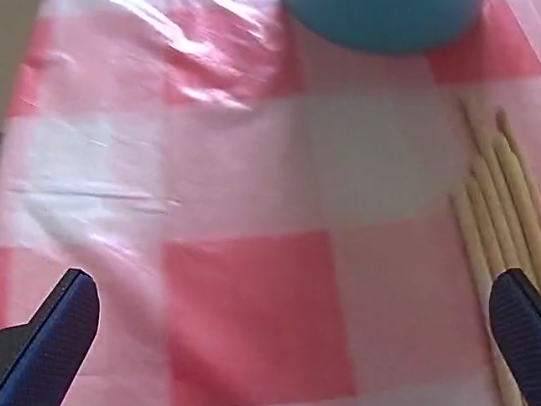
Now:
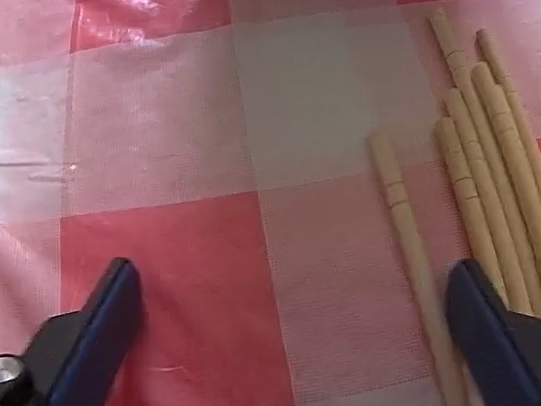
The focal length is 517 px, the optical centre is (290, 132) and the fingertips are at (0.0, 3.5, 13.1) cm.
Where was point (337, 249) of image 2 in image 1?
[392, 275]
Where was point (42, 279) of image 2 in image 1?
[148, 293]
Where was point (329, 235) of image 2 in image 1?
[385, 265]
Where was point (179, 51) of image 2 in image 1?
[262, 113]
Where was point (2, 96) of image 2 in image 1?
[102, 138]
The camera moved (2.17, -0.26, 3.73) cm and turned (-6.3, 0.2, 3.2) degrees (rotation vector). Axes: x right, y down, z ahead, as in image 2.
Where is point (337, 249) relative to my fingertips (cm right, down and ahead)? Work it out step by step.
In image 1: (392, 275)
Lens distortion: small
Corrected for the turn = (392, 275) rotated by (6.3, -0.2, -3.2) degrees = (394, 210)
Parallax in x = 394 - 337 = 57 px
Pixels from centre = 394 - 290 = 104 px
Depth = (focal length · move right - pixels from centre · move ahead) / parallax = (517 · 2.17 - 104 · 3.73) / 57 = (1121.89 - 387.92) / 57 = 733.97 / 57 = 12.9 cm
Right of the camera = (x - centre x) · depth / focal length = (337 - 290) · 12.9 / 517 = 1.2 cm
Down from the camera = (y - centre y) · depth / focal length = (249 - 132) · 12.9 / 517 = 2.9 cm
Offset = (right, down, depth) - fingertips = (1.2, 2.9, 12.9) - (0.0, 3.5, 13.1) = (1.2, -0.6, -0.2) cm
Is that point where the fingertips would close? yes
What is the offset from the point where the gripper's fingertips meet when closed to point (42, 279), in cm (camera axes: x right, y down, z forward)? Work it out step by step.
In image 1: (148, 293)
Lens distortion: too large to triangulate
Depth by eye ≈ 12.1 cm
Right of the camera ≈ -6.5 cm
Down from the camera ≈ 3.9 cm
Offset = (right, down, depth) - fingertips = (-6.5, 3.9, 12.1) - (0.0, 3.5, 13.1) = (-6.5, 0.4, -1.0) cm
Is that point where the fingertips would close? no
